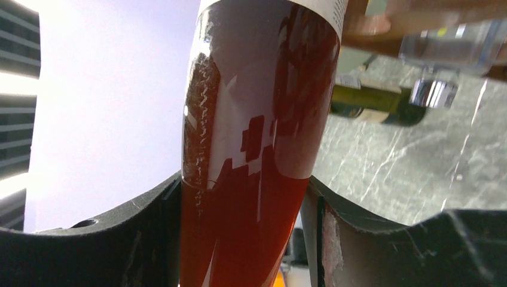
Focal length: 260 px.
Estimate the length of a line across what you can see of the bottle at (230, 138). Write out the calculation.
Real size ≈ 5.9 cm
Endpoints: (183, 131), (317, 151)
Size in the image = √((317 - 183)² + (151 - 131)²) = 135 px
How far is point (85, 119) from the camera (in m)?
0.765
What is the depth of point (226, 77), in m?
0.098
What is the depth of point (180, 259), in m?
0.106
